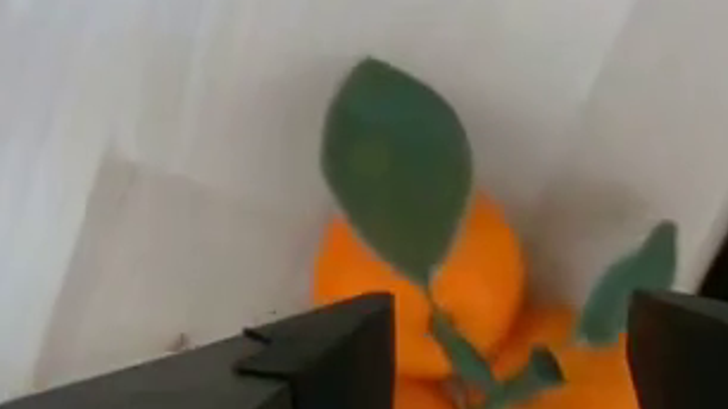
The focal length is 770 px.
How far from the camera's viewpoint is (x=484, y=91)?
19.3 centimetres

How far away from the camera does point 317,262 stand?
185 mm

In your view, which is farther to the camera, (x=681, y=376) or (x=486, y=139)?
(x=486, y=139)

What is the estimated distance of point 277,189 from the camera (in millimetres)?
192

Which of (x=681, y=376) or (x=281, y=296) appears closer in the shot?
(x=681, y=376)

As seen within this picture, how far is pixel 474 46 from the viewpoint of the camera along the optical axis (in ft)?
0.622

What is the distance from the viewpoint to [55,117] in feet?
0.588

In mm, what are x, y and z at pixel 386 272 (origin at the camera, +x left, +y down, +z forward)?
(-5, 15, 169)

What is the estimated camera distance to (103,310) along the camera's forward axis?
19.5cm

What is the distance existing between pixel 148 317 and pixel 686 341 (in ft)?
0.468

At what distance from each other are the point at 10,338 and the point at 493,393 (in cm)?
11.7

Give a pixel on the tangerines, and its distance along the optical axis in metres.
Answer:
[477, 403], 0.182 metres

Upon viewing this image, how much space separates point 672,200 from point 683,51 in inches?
1.67

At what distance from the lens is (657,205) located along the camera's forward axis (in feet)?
0.697

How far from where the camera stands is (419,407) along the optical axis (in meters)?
0.184

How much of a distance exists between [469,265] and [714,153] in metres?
0.088

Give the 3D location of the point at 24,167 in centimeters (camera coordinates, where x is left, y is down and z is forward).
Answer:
(7.6, -0.8, 18.1)
